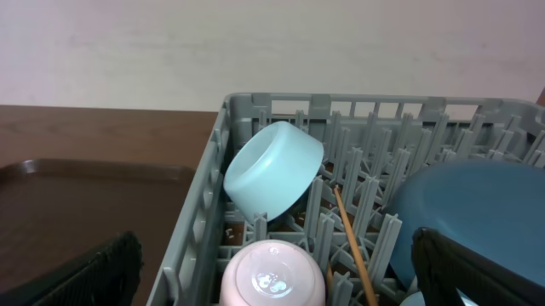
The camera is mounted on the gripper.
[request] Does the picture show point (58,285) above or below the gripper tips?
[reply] below
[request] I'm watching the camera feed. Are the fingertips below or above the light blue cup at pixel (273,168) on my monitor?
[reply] below
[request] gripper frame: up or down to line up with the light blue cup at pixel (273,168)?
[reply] down
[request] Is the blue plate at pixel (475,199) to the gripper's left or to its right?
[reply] right
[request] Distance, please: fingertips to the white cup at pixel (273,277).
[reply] 6.5 cm
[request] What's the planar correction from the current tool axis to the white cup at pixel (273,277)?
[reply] right by 0.2 cm; down by 5.4 cm
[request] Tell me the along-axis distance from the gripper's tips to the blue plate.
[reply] 12.0 cm
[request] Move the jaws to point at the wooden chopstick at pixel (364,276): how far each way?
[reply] right by 8.4 cm; down by 13.4 cm
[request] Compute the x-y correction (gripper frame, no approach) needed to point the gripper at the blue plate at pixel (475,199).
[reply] right by 17.0 cm; down by 5.9 cm
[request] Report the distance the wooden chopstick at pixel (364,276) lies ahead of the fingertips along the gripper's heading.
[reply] 10.7 cm
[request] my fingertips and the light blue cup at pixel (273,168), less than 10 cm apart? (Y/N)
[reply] N
